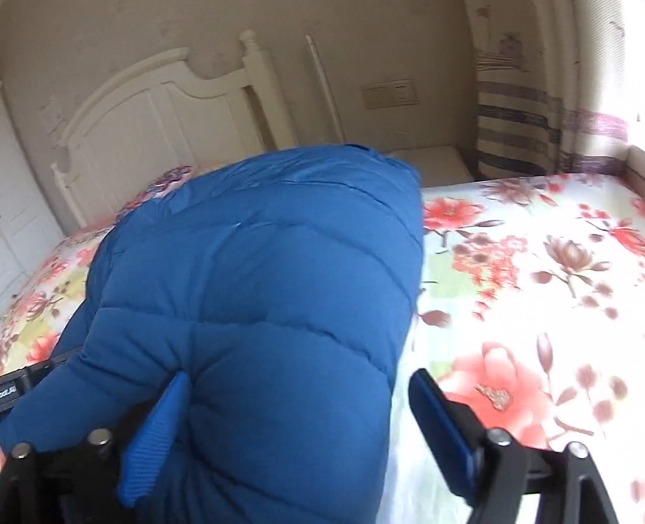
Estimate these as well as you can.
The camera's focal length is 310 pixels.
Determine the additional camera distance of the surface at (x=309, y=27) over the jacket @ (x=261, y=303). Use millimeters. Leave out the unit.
701

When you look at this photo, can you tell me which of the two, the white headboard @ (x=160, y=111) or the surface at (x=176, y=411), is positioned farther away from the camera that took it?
white headboard @ (x=160, y=111)

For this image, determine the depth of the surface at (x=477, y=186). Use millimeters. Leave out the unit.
357

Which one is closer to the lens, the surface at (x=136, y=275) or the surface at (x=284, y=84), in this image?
surface at (x=136, y=275)

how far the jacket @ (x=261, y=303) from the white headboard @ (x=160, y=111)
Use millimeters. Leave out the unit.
1303

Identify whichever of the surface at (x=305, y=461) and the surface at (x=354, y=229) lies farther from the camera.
surface at (x=354, y=229)

